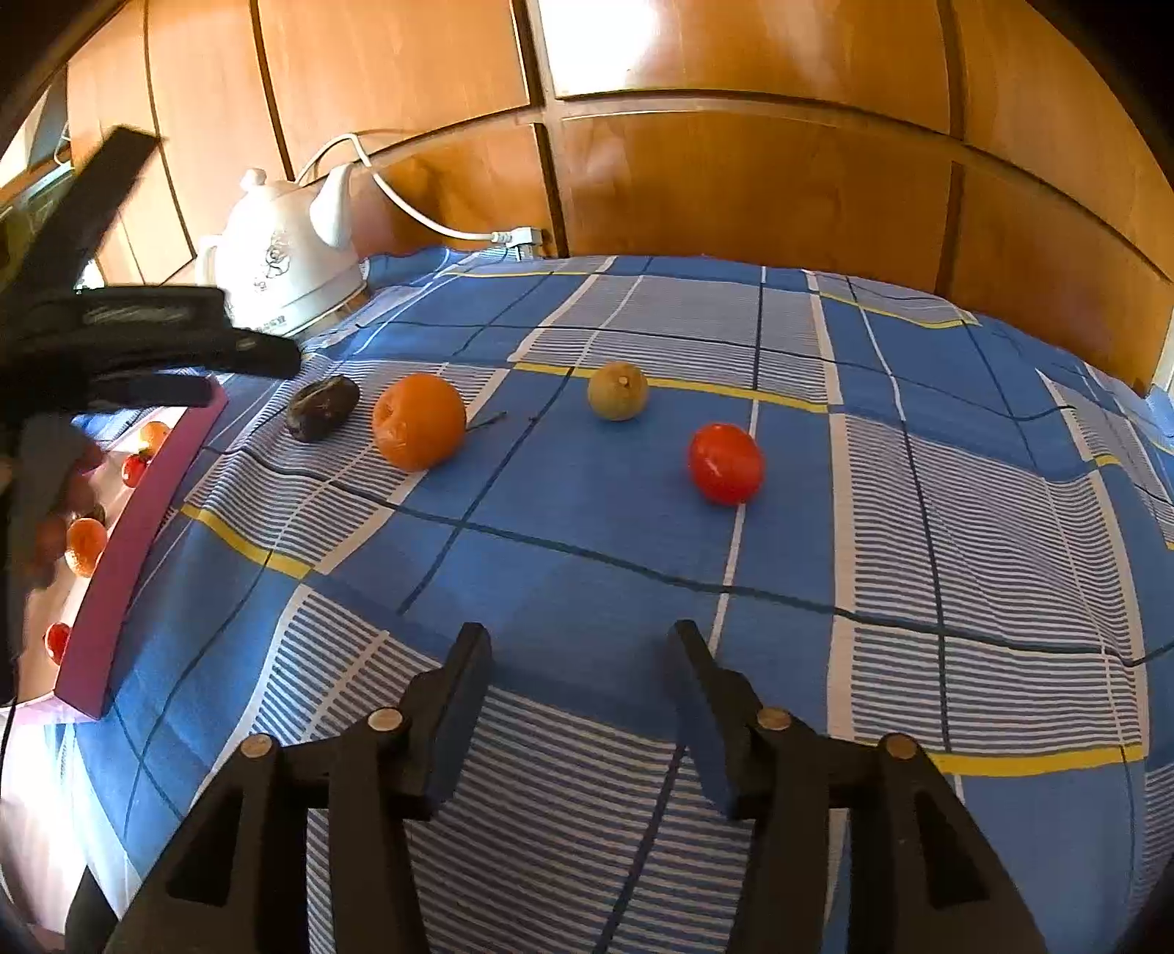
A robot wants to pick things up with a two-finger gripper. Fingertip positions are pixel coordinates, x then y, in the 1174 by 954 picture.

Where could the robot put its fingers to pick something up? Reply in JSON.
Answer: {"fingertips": [[572, 399], [669, 402]]}

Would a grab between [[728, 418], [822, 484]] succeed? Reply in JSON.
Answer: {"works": false, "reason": "misses"}

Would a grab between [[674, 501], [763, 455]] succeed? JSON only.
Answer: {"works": true}

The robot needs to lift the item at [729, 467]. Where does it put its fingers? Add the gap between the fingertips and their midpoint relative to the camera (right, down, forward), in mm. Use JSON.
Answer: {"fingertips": [[668, 489], [773, 469]], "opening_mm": 42, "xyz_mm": [52, -12, 156]}

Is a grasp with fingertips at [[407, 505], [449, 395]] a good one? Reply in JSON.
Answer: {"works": true}

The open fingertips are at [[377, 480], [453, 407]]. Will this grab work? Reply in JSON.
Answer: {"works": true}

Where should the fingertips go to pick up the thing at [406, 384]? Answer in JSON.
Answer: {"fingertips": [[335, 475], [523, 431]]}

